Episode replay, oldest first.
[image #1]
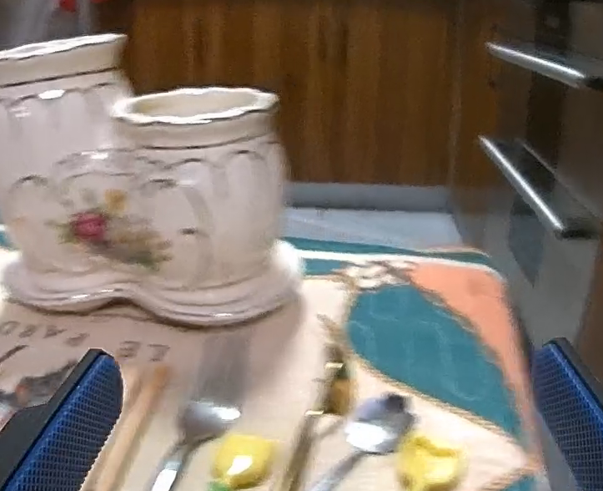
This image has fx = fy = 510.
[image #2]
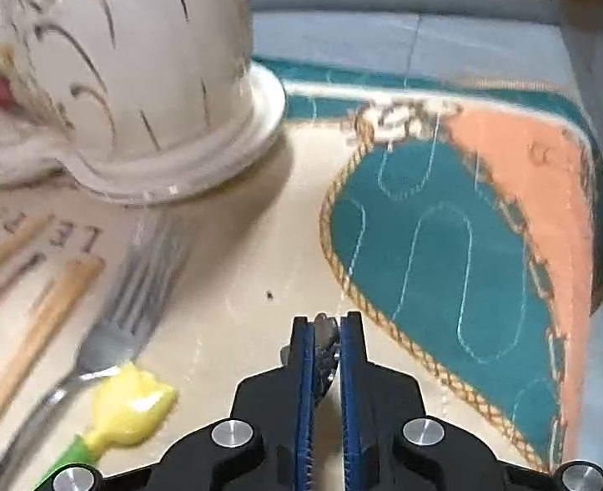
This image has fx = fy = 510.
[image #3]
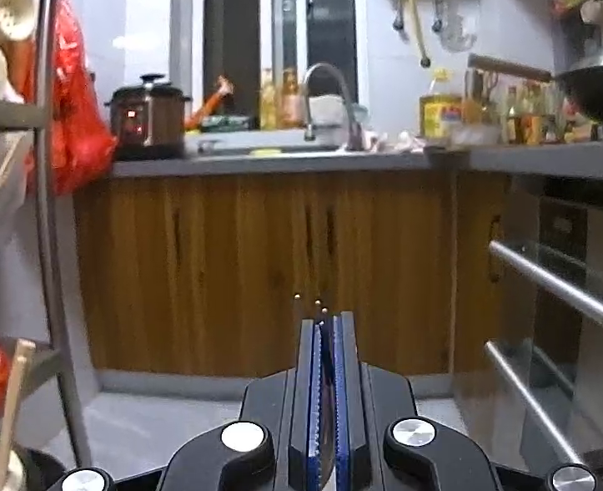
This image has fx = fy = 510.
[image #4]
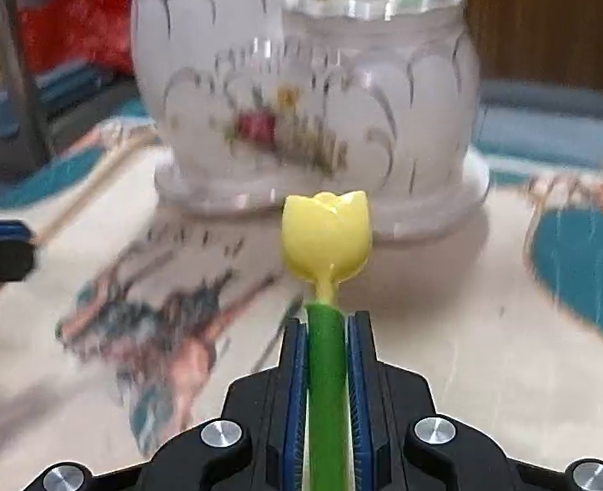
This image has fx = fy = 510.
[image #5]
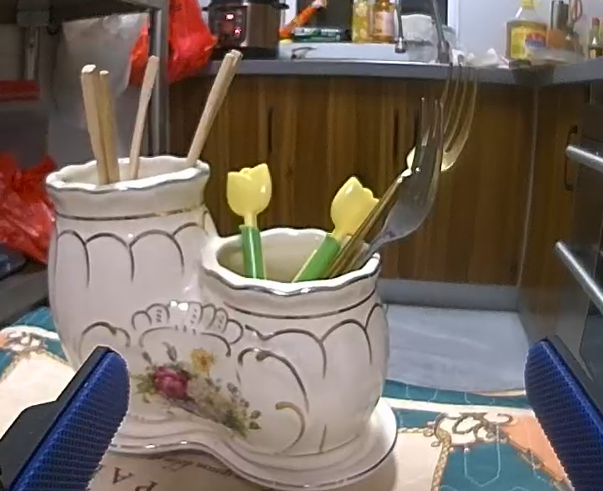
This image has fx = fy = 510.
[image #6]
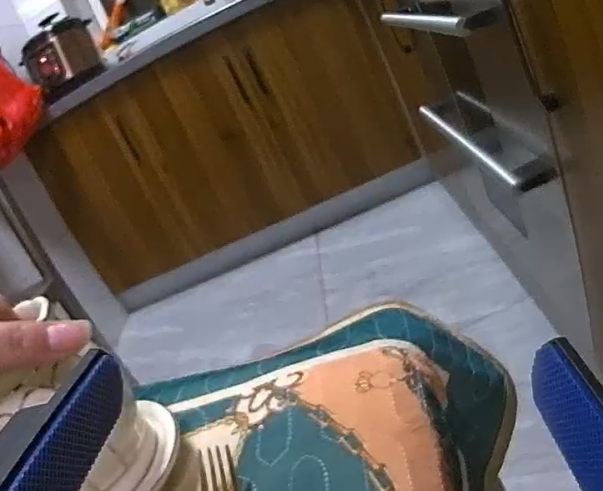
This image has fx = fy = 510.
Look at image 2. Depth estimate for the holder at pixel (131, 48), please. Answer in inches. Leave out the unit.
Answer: 5.7
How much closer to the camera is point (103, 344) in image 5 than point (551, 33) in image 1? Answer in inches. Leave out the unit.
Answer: 20.2
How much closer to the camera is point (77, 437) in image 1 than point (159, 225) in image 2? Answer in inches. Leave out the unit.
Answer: 4.4
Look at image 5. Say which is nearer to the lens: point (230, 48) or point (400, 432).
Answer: point (400, 432)
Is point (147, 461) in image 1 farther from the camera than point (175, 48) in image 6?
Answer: Nope
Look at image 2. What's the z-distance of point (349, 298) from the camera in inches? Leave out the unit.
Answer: 6.5
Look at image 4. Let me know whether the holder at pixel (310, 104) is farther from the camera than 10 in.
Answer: Nope
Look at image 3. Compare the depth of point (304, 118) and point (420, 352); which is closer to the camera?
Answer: point (420, 352)
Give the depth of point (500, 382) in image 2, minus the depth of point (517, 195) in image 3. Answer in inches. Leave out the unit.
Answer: -31.1
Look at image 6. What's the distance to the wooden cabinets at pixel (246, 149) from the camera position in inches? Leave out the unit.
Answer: 63.1
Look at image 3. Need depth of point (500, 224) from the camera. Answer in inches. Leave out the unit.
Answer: 41.1
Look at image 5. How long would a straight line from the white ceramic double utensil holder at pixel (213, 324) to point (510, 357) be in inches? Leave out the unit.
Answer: 52.3
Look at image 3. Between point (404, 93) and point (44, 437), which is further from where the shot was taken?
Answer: point (404, 93)
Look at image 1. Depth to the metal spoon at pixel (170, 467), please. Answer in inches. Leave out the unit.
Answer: 7.5
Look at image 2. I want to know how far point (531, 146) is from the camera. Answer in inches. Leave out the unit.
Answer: 7.9
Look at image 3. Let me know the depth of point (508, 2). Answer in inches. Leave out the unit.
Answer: 64.8
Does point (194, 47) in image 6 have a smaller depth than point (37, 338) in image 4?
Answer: Nope
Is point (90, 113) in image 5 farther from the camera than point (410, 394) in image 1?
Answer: Nope
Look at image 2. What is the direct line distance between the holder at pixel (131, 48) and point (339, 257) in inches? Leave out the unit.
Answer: 3.9
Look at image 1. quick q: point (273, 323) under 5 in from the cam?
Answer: Nope
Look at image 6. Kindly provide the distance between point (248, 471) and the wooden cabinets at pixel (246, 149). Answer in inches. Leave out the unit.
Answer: 55.9
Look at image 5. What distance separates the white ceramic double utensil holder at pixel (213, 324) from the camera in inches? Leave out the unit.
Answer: 8.6
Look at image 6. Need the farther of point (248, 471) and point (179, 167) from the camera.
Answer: point (179, 167)
